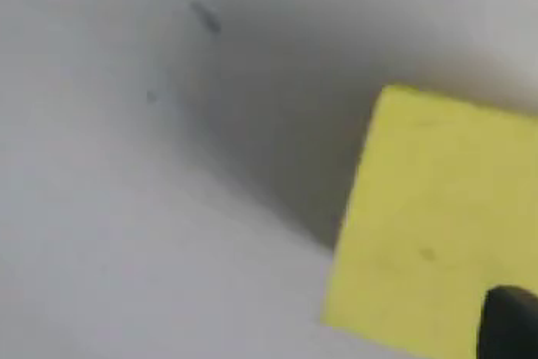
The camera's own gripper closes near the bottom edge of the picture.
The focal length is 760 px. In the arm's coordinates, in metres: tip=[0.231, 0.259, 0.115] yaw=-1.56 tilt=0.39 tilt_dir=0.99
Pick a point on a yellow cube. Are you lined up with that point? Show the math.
Yellow cube: at (476, 200)
Where the gripper would land: (351, 188)
Offset right in the image ≈ 0.036 m
Offset up in the image ≈ 0.013 m
Image right, in the arm's axes = (cos(yaw), sin(yaw)) = (cos(-1.56), sin(-1.56)) = (0.011, -1.000)
Image up, in the arm's axes = (-sin(yaw), cos(yaw)) = (1.000, 0.011)
Move = offset right × image right + offset up × image up = 0.036 × (0.011, -1.000) + 0.013 × (1.000, 0.011) = (0.013, -0.036) m
Goal = tip + move = (0.231, 0.259) + (0.013, -0.036) = (0.244, 0.223) m
Distance to move = √(0.013² + (-0.036)²) = 0.038 m
Lined up (within 0.02 m)? 0.038 ≥ 0.02, so no
